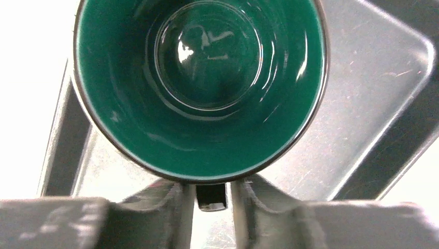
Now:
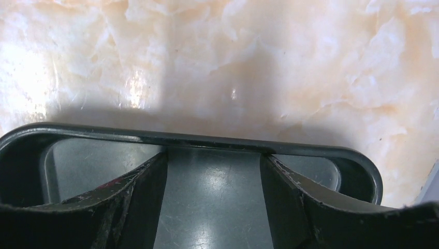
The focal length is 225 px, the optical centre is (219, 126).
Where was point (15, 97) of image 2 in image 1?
out of view
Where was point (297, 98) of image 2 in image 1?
out of view
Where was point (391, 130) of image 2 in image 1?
out of view
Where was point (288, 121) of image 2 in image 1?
out of view
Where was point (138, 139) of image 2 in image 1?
out of view
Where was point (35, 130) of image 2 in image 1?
out of view
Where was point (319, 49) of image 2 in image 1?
out of view
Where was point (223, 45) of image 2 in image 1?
out of view
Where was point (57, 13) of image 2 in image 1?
out of view
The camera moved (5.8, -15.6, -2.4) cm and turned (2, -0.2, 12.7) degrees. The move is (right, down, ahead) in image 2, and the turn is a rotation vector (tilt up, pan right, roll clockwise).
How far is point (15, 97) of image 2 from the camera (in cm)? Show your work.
Match in image 1: out of view, so can't triangulate
Depth ≈ 13.3 cm
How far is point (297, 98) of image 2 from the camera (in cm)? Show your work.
Match in image 1: out of view, so can't triangulate
Depth ≈ 14.6 cm
